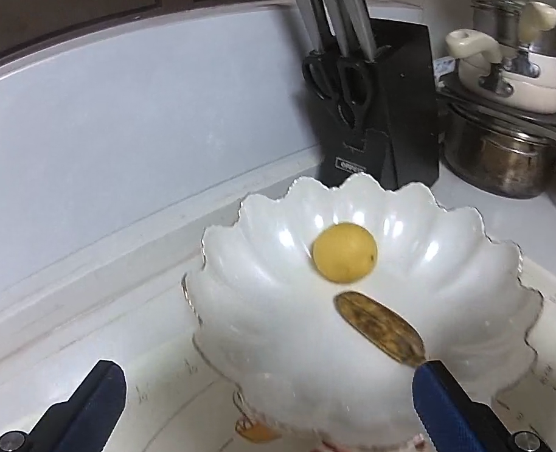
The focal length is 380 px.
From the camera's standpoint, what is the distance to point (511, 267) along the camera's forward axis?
284 mm

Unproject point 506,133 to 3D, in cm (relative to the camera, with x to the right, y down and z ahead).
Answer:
(31.5, -13.4, 43.9)

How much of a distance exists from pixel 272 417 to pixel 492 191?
0.476 m

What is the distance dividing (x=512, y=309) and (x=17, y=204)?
1.432 ft

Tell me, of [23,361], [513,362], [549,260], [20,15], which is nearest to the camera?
[513,362]

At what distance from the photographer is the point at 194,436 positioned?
0.796ft

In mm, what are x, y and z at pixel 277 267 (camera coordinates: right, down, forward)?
(0, 41, 361)

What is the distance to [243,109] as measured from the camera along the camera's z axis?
0.395 meters

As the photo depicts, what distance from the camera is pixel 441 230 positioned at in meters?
0.356

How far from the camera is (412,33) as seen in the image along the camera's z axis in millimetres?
342

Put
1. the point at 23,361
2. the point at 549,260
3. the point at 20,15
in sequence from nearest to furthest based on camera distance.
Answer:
the point at 20,15 → the point at 23,361 → the point at 549,260

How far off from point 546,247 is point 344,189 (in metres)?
0.284

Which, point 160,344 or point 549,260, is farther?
point 549,260

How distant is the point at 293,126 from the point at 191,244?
7.45 inches

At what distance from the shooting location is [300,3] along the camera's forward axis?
31.8 cm

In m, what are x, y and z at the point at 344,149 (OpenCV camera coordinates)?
(0.076, -0.089, 0.421)

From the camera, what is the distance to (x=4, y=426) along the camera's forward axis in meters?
0.235

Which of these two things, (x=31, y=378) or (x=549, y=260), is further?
(x=549, y=260)

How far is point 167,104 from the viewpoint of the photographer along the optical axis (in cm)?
33.6

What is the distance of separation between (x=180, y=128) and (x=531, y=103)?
1.486 feet

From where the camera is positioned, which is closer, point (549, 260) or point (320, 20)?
point (320, 20)

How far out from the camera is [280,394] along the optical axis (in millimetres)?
250

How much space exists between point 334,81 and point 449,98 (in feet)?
0.783
